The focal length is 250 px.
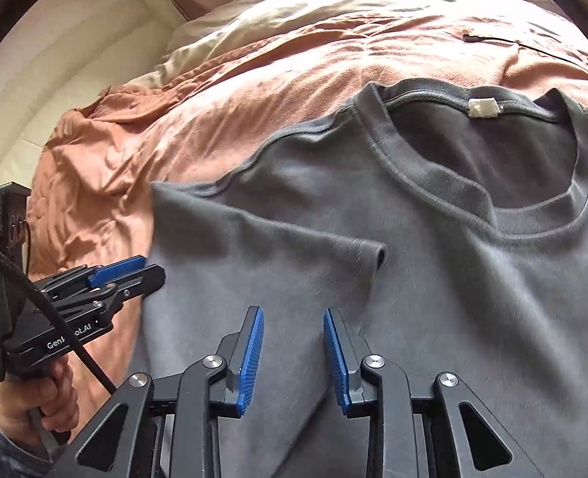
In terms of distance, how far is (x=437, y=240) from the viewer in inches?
4.48

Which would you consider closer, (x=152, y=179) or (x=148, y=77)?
(x=152, y=179)

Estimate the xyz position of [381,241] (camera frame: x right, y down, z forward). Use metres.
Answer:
(0.045, 0.001, 0.128)

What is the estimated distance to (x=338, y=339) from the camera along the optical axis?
94 millimetres

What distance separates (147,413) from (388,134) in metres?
0.177

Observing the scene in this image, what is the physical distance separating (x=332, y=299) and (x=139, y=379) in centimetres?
9.6

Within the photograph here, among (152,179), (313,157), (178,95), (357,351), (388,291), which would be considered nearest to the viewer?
(357,351)

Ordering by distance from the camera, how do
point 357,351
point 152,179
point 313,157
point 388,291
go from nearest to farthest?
point 357,351
point 388,291
point 313,157
point 152,179

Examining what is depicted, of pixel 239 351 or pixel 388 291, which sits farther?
pixel 388 291

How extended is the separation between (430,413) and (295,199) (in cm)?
13.5

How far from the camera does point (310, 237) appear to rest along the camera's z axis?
0.145m

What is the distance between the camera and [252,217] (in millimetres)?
170

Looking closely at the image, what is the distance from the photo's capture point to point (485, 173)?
4.23 inches

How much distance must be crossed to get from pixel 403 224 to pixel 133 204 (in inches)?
12.71

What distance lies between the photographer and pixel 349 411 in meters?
0.065

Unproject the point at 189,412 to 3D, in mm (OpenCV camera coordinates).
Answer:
(-29, 47, 55)

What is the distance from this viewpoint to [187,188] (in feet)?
0.693

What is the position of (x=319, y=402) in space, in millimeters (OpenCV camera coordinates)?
(12, 77, 106)

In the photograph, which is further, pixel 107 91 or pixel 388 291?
pixel 107 91

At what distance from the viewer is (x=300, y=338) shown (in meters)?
0.127

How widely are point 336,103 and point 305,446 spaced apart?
9.04 inches

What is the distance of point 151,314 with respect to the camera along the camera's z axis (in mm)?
164

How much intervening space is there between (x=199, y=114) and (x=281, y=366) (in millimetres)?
299
